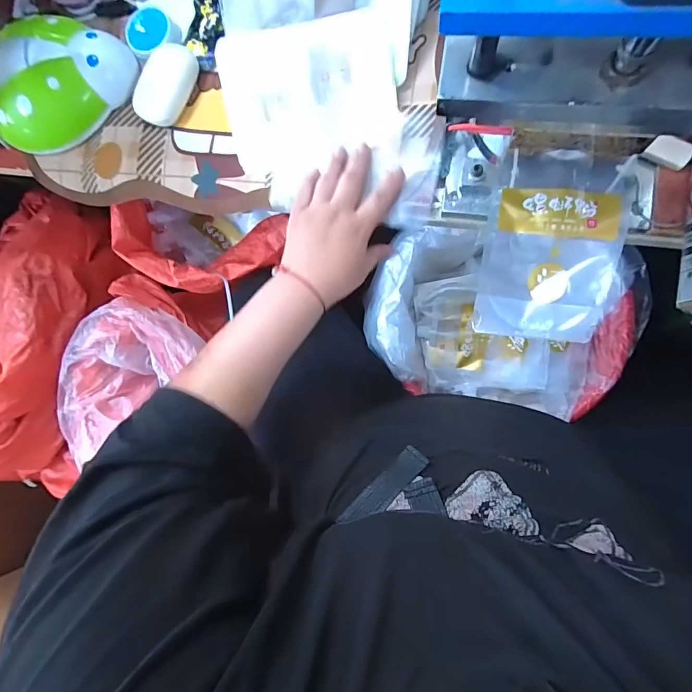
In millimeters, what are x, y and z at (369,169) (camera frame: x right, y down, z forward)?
(25, -188, 438)

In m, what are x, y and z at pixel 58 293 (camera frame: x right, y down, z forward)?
(-0.466, -0.085, 0.666)

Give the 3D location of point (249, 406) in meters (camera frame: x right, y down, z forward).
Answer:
(-0.092, 0.058, 0.394)

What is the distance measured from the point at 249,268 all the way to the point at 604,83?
436 mm

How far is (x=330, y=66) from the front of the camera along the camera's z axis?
43.4 cm

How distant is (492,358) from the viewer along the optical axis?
2.036ft

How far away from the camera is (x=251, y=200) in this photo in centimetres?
47.7

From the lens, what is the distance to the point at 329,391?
0.662 m

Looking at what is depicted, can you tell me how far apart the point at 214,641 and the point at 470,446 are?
272mm

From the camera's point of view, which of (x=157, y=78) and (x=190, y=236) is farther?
(x=190, y=236)

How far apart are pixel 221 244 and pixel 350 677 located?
591 mm

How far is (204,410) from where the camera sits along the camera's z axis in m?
0.361

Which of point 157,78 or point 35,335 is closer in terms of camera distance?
point 157,78

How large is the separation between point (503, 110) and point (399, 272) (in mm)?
323

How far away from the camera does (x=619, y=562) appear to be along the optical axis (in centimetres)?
26.1

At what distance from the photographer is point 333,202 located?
41.1cm

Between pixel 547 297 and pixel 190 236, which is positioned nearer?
pixel 547 297

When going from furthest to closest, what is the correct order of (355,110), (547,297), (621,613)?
(355,110) → (547,297) → (621,613)

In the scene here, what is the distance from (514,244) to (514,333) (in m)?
0.080

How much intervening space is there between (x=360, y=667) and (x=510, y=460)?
21.6 centimetres

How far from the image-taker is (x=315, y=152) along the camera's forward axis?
0.454 meters

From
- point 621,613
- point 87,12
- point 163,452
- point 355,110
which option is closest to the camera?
point 621,613

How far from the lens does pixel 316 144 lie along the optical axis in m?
0.454
